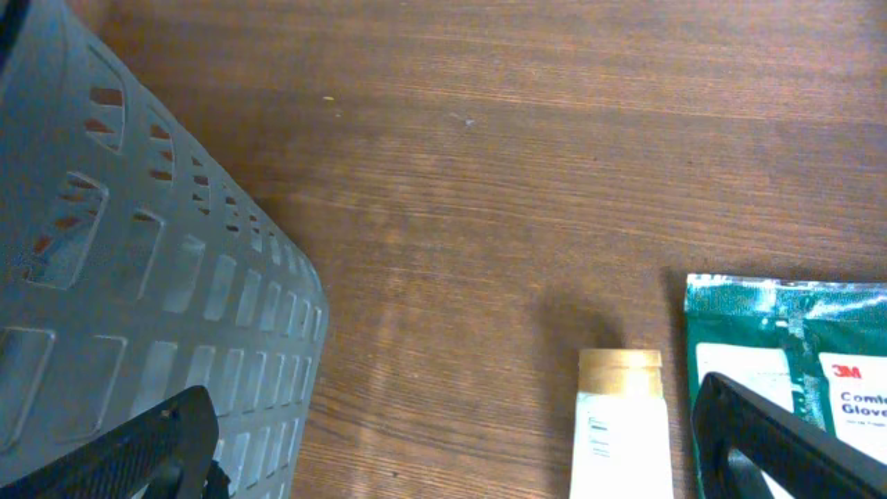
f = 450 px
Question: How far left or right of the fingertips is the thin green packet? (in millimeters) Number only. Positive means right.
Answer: +215

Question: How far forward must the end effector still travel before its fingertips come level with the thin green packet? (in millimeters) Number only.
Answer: 158

